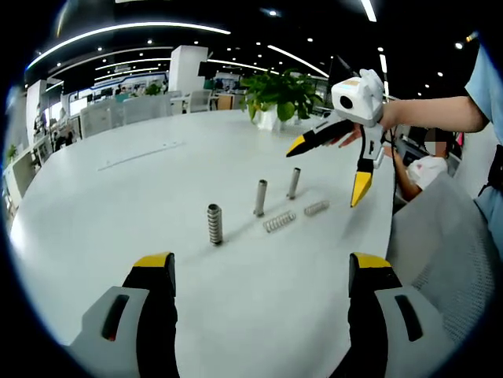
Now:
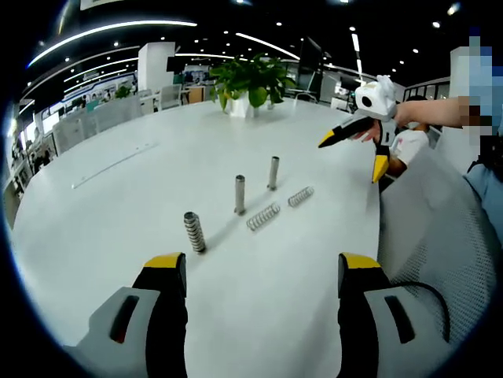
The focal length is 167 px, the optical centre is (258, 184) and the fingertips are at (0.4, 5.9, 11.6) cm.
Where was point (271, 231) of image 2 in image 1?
[286, 235]
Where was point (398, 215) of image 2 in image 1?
[406, 237]
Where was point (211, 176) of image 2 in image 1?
[234, 179]
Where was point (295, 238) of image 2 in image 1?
[307, 244]
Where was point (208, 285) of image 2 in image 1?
[220, 276]
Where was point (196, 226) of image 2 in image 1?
[218, 218]
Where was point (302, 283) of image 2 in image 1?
[311, 285]
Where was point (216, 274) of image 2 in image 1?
[229, 267]
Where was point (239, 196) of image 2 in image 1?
[259, 199]
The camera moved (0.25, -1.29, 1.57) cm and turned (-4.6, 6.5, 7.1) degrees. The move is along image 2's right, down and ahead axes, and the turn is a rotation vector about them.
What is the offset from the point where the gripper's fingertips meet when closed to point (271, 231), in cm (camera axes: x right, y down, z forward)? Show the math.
In image 1: (286, 235)
Lens distortion: small
With the camera's turn undone = (286, 235) rotated by (4.6, -6.5, -7.1) degrees = (272, 218)
Shift in y = 218 − 231 = -13 px
Pixels from centre = 218 − 184 = 34 px
Depth = (focal length × move down − pixels from centre × move ahead) / shift = (167 × (-1.29) − 34 × 1.57) / (-13) = (-215.43 − 53.38) / (-13) = -268.81 / (-13) = 20.7 cm
Right of the camera ≈ 1.7 cm
Down from the camera ≈ 6.0 cm
Offset = (right, down, depth) − fingertips = (1.7, 6.0, 20.7) − (0.4, 5.9, 11.6) = (1.3, 0.1, 9.1) cm
Would the fingertips close on that exact spot? no
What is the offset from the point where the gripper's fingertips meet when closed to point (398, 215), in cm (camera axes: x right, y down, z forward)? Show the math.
In image 1: (406, 237)
Lens distortion: too large to triangulate
Depth ≈ 20.9 cm
Right of the camera ≈ 24.2 cm
Down from the camera ≈ 5.4 cm
Offset = (right, down, depth) − fingertips = (24.2, 5.4, 20.9) − (0.4, 5.9, 11.6) = (23.8, -0.5, 9.3) cm
Would the fingertips close on that exact spot? no
